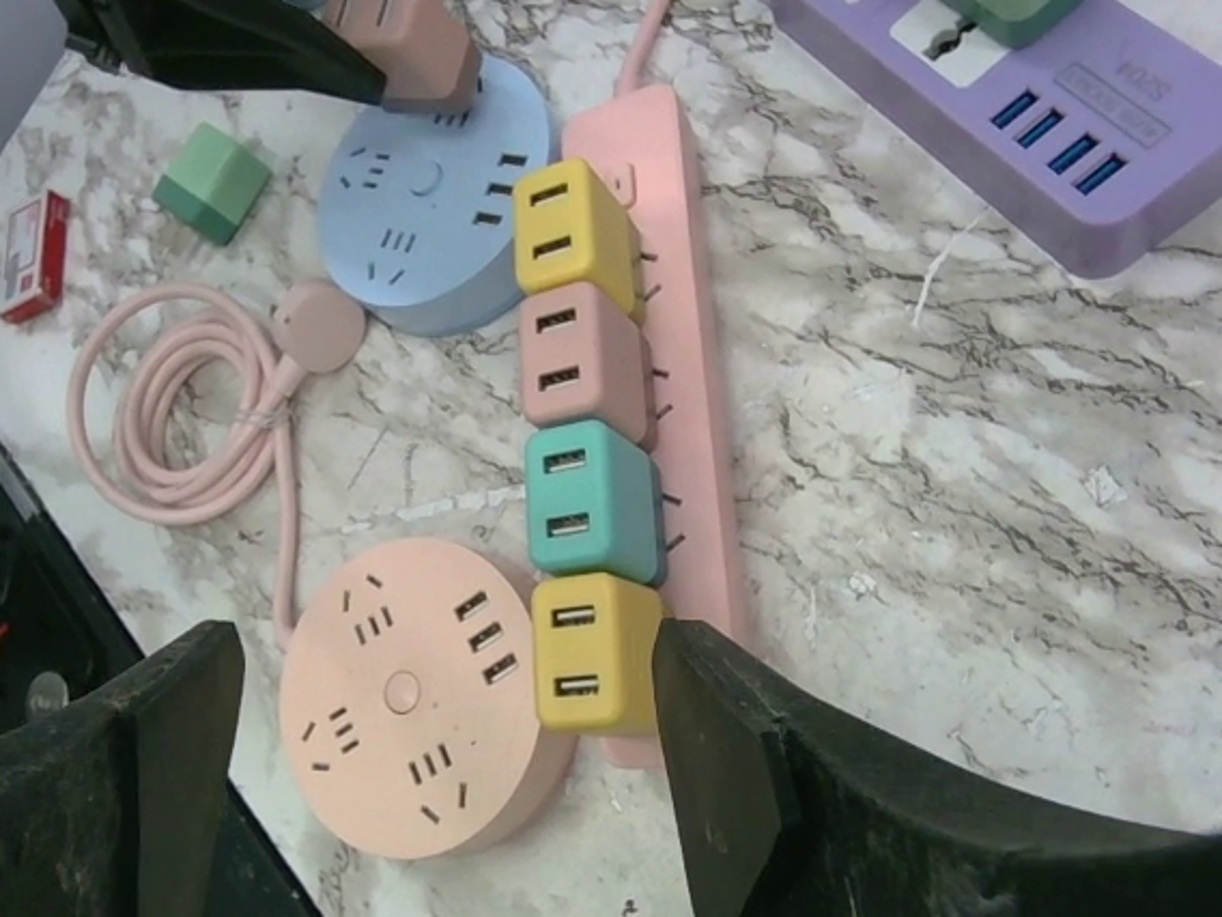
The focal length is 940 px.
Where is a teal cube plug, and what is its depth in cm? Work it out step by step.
Location: (216, 177)
Opposite edges: (186, 222), (240, 144)
Size in pixels = sqrt((240 - 186)**2 + (222 - 144)**2) = 95 px
Physical size ~ 4.4 cm
Depth = focal length * physical size / size in pixels = 940 * 4.4 / 95 = 43.5 cm
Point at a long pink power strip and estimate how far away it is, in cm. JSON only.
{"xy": [629, 134], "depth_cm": 32.2}
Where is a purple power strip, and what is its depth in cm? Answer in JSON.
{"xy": [1091, 128], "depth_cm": 24.7}
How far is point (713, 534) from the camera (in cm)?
27.6
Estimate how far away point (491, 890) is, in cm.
31.5
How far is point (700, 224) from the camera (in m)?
0.316
